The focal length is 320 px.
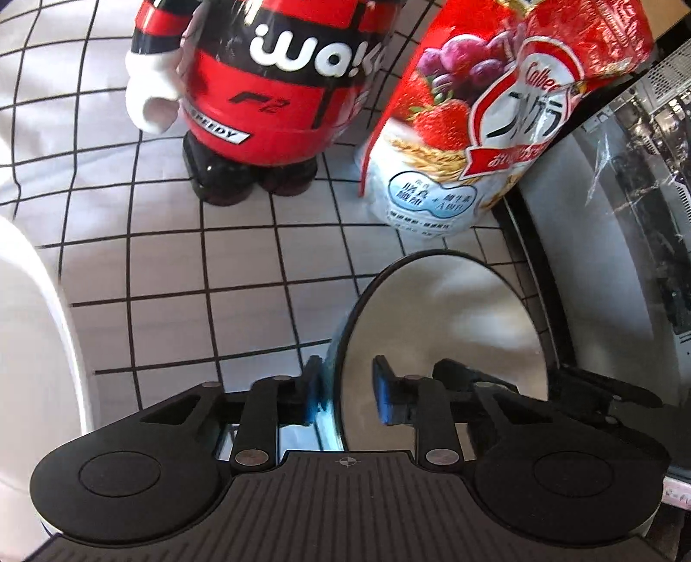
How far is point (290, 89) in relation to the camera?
109mm

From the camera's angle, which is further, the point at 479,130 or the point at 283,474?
the point at 479,130

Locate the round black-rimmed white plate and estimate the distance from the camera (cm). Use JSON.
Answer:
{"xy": [441, 311], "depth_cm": 18.0}

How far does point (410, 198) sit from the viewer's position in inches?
7.48

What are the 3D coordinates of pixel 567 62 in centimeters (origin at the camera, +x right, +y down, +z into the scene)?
(13.4, -13.5, 12.4)

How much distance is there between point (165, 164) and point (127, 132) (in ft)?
0.124

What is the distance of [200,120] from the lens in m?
0.124

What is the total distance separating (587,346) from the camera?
0.233 meters

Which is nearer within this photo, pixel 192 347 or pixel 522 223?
pixel 192 347

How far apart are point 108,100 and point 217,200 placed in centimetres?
10.6

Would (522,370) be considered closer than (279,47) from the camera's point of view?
No

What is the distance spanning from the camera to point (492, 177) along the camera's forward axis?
0.593ft

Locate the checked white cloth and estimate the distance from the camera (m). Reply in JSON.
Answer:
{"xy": [242, 268], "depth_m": 0.186}

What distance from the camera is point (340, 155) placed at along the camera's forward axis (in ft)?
0.814

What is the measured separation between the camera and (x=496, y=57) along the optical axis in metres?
0.099

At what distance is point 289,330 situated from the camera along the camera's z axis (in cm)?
18.7

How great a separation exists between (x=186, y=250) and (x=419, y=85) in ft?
0.501

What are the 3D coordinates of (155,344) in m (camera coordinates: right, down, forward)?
(-0.103, 0.032, 0.151)
